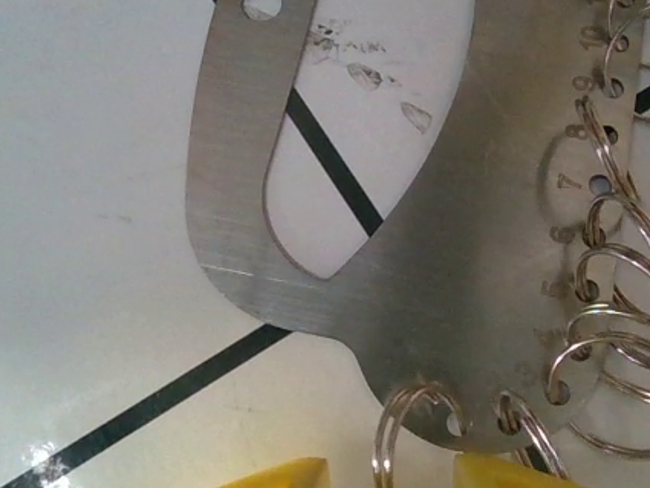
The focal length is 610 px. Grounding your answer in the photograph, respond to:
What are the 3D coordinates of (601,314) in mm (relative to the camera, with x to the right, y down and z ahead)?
(49, 12, 103)

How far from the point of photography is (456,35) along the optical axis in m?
0.120

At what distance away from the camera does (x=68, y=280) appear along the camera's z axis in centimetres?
11.2

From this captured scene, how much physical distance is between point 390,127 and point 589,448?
68 millimetres

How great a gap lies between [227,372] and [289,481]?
0.029 m

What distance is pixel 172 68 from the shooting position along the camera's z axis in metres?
0.122

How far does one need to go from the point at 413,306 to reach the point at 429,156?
29 mm

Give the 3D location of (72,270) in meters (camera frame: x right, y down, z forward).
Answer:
(-0.045, 0.005, 0.113)

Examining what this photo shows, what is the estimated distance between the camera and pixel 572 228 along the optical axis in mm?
108

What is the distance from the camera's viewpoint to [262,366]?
0.106 m

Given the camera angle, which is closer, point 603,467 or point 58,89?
point 603,467

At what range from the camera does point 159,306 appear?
0.110m

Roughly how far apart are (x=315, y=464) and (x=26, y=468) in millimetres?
53

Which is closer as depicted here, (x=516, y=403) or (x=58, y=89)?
(x=516, y=403)

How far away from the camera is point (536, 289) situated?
0.346 feet

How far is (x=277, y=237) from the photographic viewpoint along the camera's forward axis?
112mm

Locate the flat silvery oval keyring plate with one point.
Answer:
[395, 276]

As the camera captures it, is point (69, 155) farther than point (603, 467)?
Yes
